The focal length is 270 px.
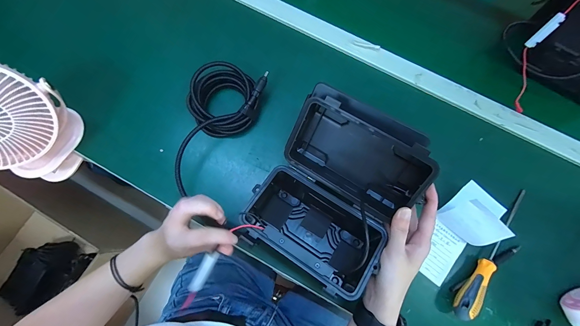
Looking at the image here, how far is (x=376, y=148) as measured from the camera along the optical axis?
1.166 ft

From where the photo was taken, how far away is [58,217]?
0.815 m

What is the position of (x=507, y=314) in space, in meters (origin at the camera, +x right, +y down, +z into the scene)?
(0.324, 0.226, 0.400)

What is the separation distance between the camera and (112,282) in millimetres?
348

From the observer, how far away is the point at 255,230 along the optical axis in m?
0.343

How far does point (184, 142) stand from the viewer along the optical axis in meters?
0.409

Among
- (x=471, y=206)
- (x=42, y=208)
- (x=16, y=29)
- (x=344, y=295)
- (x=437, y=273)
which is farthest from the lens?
(x=42, y=208)

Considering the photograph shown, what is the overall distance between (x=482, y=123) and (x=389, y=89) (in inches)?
6.76

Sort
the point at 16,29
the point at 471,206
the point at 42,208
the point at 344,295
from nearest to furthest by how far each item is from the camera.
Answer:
the point at 344,295 → the point at 471,206 → the point at 16,29 → the point at 42,208

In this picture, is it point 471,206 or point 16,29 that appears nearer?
point 471,206

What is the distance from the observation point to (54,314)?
32.3cm

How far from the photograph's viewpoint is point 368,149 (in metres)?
0.361

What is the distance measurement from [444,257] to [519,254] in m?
0.114

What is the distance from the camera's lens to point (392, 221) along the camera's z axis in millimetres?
333

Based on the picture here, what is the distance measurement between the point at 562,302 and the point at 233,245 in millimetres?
480

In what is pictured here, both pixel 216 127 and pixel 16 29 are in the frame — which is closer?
pixel 216 127

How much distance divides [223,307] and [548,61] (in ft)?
2.261

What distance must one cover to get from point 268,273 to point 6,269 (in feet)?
3.914

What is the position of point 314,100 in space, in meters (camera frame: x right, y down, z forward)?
(0.030, -0.078, 0.332)

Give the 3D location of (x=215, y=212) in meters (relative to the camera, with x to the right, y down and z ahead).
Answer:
(-0.087, 0.058, 0.311)

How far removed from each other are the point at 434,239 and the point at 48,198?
0.991 metres

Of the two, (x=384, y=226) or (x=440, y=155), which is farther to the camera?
(x=440, y=155)

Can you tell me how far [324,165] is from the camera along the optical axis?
38.7cm
